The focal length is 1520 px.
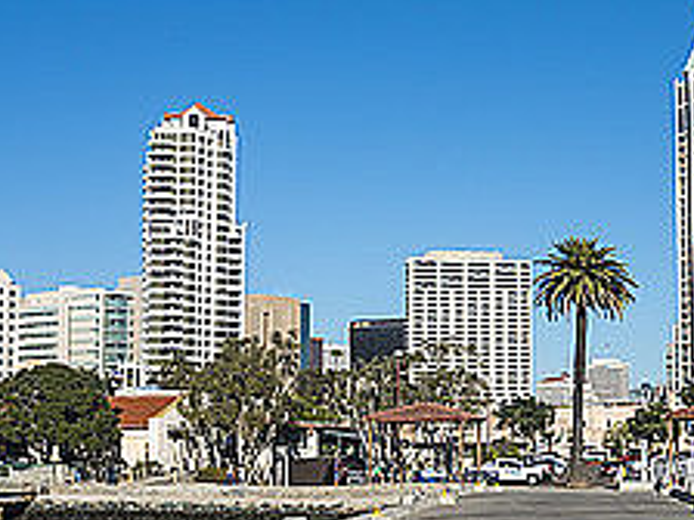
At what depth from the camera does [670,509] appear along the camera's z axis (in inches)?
2163

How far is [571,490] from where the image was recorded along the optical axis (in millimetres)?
77521

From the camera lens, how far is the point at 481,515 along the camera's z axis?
53257mm

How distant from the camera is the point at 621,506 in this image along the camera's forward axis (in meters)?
58.3

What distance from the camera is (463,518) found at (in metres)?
51.2
